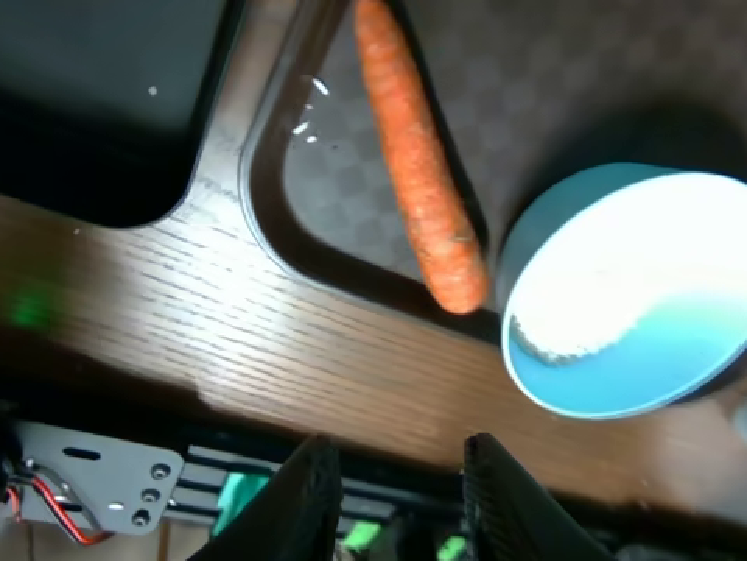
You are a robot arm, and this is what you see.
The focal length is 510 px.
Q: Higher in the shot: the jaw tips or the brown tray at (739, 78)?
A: The brown tray at (739, 78)
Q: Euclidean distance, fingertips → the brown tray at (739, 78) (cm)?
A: 22.0 centimeters
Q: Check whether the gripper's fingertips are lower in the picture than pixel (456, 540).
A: No
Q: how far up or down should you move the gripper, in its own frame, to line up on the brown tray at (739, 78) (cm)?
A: Up: 5.6 centimeters
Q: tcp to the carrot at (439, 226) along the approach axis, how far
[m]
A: 0.116 meters
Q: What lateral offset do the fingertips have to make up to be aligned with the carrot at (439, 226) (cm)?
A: Right: 1.7 centimeters
